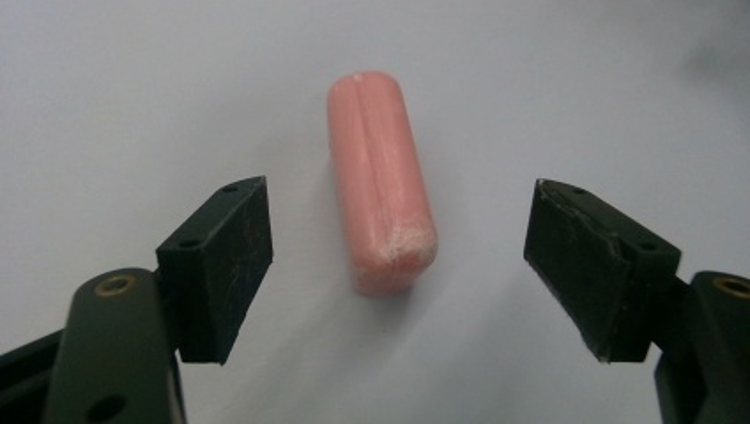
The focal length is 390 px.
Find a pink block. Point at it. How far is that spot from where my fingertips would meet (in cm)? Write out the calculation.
Where the fingertips would meet: at (392, 195), depth ≈ 10.8 cm
Pink block: at (381, 181), depth ≈ 13.4 cm
Forward = object depth − fingertip depth = 13.4 − 10.8 = 2.6 cm
Right of the fingertips ≈ -0.3 cm
Down from the fingertips ≈ -0.6 cm
Distance = √(forward² + right² + down²) = √(2.6² + (-0.3)² + (-0.6)²) = 2.7 cm
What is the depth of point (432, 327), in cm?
16.9
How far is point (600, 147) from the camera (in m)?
0.21
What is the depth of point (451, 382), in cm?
16.0
